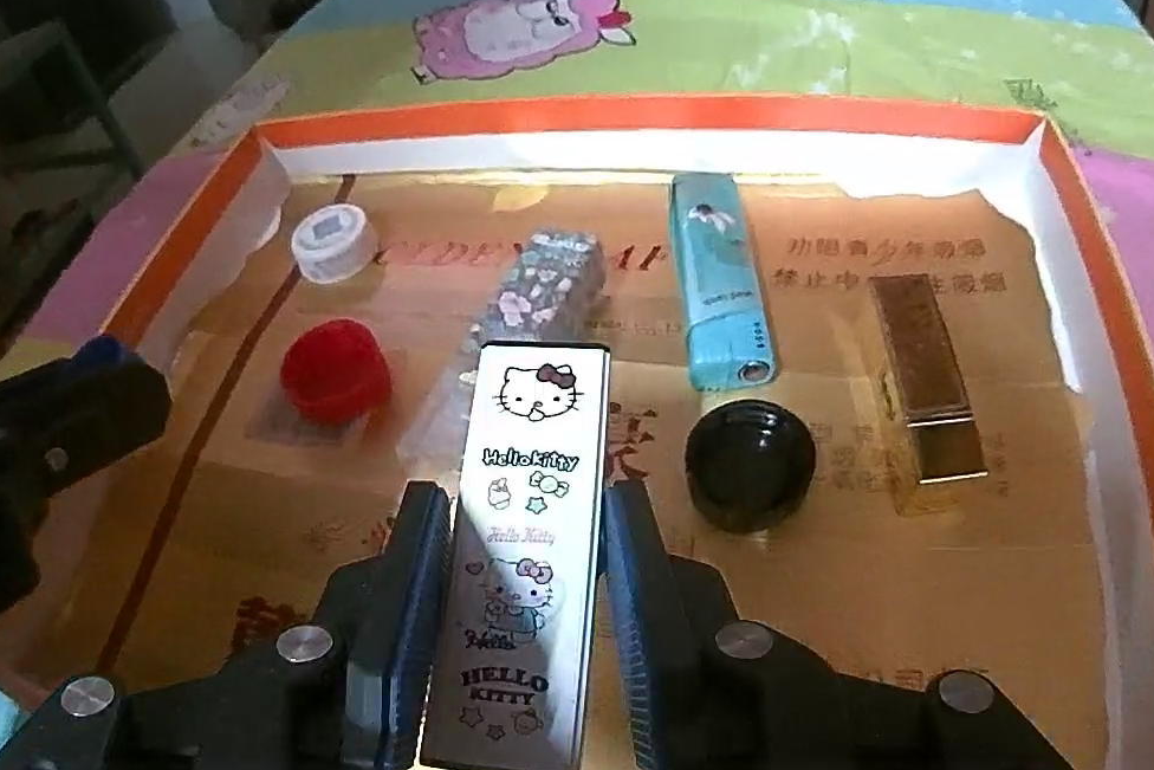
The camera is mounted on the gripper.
Q: With pixel columns counted from the left edge, is the red cap at [335, 374]'s column minus the centre column positive or negative?
A: negative
Q: If the gripper traveled in a straight line from the camera to each object, which trip would be longer, the black cap at [752, 465] or the white cap at [332, 240]?
A: the white cap
Q: Swinging the camera left or right would put the white cap at [332, 240] farther from the centre of view. Which is it?
A: right
Q: Would a rightward swipe starting at the floral lighter at [539, 285], as seen by the camera, head toward the black cap at [752, 465]?
A: yes
Q: If this image were shown on a transparent display and viewed from its back, is the black cap at [752, 465] to the right or left of the floral lighter at [539, 285]?
A: left
